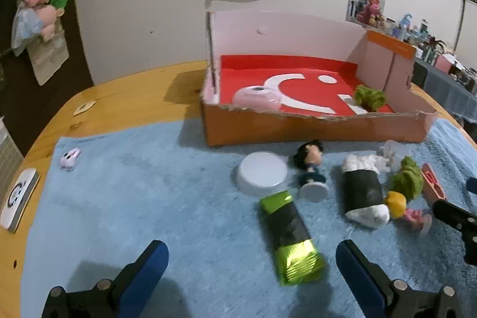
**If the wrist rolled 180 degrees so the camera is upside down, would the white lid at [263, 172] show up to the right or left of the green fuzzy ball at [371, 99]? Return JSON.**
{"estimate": "right"}

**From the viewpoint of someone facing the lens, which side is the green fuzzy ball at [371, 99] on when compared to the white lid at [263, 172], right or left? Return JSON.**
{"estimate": "left"}

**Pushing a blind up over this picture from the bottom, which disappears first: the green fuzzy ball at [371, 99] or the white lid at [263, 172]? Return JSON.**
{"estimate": "the white lid"}

